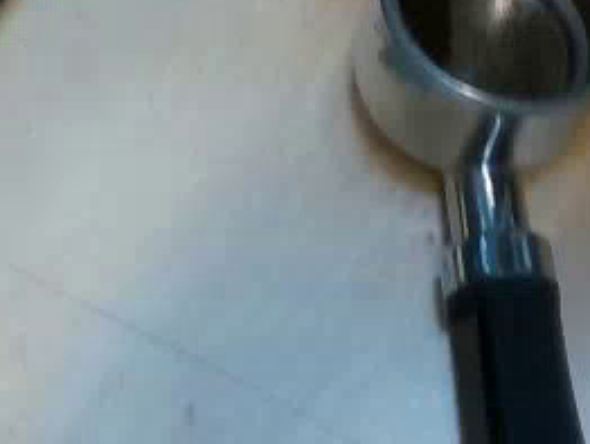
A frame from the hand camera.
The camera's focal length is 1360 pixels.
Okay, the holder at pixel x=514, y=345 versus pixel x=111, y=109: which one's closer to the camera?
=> the holder at pixel x=514, y=345
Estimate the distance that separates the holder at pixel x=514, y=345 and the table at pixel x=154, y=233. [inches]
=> 3.9 in
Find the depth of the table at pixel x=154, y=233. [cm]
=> 34.7 cm
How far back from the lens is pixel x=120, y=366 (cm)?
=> 33.4 cm
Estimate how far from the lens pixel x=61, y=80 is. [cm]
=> 36.6 cm
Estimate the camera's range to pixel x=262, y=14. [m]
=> 0.367 m
